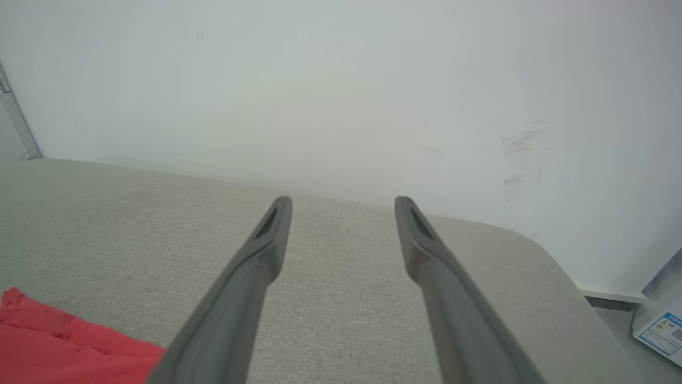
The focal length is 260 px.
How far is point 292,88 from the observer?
0.590 meters

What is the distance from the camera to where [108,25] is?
1.915 feet

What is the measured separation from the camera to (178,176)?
52.6 centimetres

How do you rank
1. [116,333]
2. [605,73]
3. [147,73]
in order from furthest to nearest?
1. [147,73]
2. [605,73]
3. [116,333]

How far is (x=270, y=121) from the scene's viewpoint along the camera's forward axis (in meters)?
0.632

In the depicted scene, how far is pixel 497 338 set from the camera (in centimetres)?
5.8

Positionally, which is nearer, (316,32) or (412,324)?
(412,324)

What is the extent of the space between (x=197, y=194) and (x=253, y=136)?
0.814ft

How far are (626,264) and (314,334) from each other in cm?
91.6

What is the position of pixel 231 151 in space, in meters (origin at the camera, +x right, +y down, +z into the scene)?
(-0.284, -0.100, 0.684)

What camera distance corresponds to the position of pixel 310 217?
428 mm

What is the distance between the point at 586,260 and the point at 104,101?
137.7 centimetres

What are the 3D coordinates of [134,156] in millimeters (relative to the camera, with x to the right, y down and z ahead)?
(-604, -99, 750)

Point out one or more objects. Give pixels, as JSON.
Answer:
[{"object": "white box", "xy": [660, 330]}]

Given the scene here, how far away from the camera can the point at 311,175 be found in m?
0.677

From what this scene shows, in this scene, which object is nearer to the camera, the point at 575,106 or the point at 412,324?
the point at 412,324

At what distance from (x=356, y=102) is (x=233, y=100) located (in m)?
0.294

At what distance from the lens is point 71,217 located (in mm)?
362
